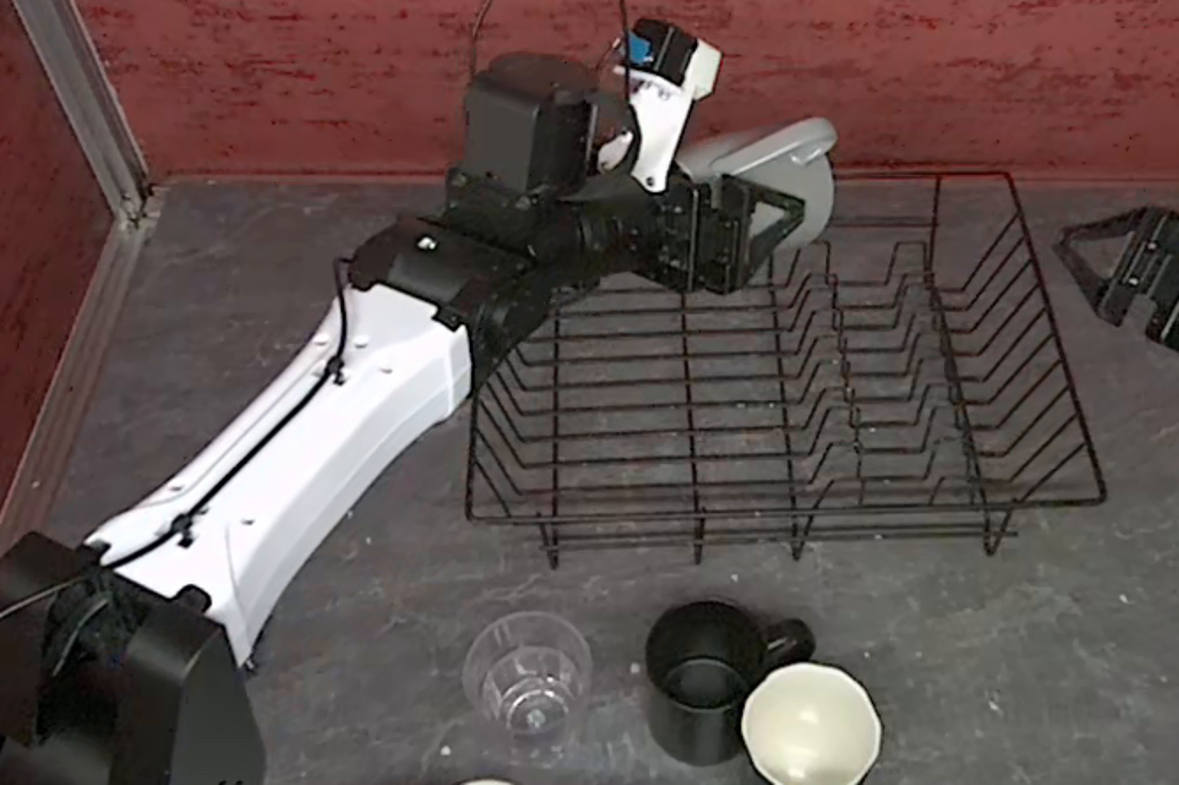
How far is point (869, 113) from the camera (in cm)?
121.3
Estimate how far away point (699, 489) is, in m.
1.01
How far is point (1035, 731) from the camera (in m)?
0.91
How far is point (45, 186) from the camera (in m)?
1.13
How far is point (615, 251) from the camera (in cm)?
70.9
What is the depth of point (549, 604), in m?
0.96
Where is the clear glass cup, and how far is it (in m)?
(528, 678), 0.915 m
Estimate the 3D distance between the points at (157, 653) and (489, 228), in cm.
27.3
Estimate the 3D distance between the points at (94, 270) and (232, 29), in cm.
28.7
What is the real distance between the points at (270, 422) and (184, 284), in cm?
70.7
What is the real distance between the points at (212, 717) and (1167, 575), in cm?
75.5
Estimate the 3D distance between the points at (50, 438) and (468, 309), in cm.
69.3
